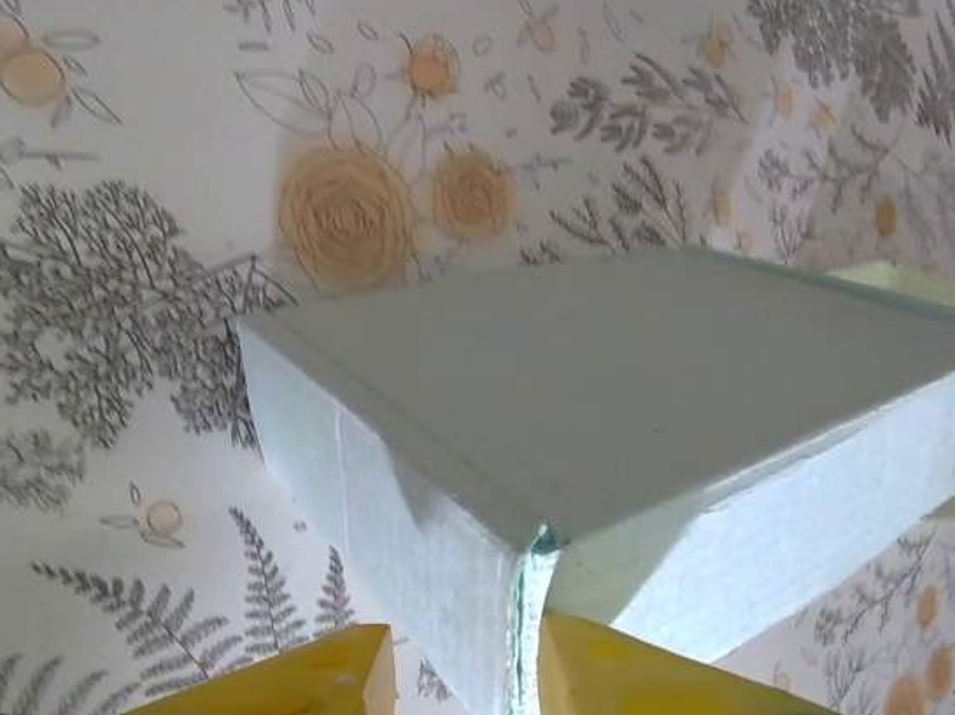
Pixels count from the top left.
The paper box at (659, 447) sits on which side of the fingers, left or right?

right

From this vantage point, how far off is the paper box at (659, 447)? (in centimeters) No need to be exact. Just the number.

10

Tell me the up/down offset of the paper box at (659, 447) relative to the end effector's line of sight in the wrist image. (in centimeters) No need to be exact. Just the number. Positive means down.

-2

